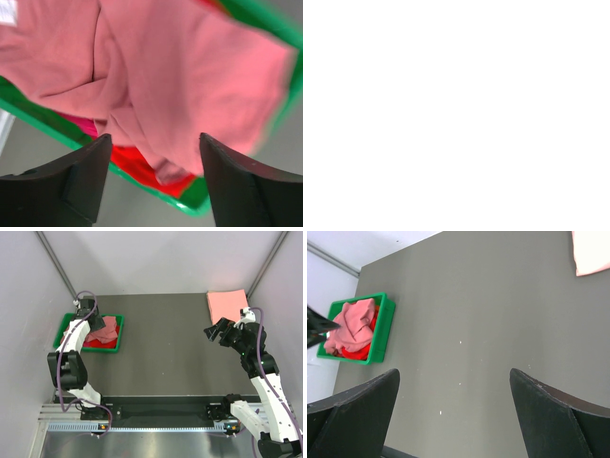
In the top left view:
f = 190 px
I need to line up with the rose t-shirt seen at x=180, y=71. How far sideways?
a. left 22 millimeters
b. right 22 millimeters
b
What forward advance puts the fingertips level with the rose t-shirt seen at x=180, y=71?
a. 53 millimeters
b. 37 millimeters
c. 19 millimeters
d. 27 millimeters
a
